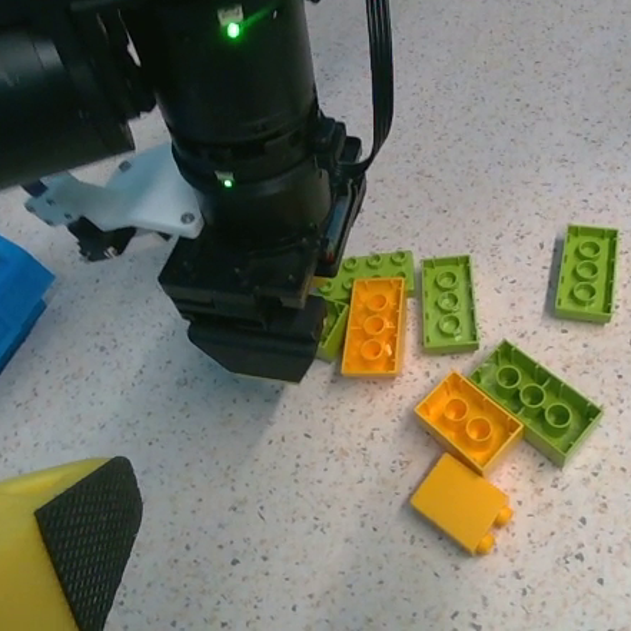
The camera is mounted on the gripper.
### Which gripper side, left or right, should face away from the green brick at pixel (557, 415) for a sideways push, as the camera sees it?
left

### If the green brick at pixel (557, 415) slid sideways at a constant speed, which way, right or left, would get it out of the photo later?
left

